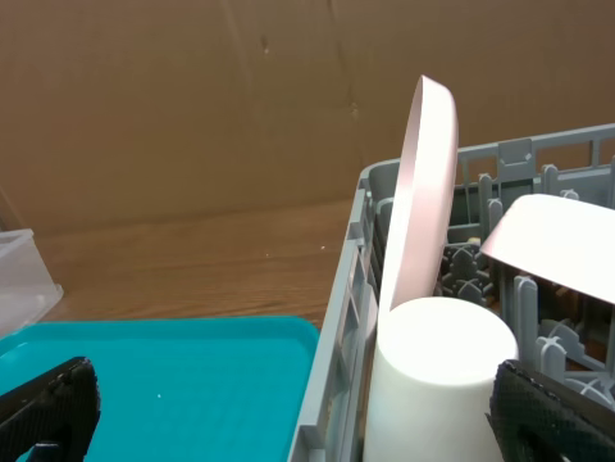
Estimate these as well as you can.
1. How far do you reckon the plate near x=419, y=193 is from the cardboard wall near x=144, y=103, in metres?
0.589 m
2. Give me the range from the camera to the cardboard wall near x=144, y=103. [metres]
0.667 m
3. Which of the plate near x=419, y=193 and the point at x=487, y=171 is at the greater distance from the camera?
the point at x=487, y=171
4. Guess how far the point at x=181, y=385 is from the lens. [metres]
0.365 m
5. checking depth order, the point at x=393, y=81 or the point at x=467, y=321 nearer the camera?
the point at x=467, y=321
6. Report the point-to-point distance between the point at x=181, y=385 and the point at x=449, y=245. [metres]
0.289 m
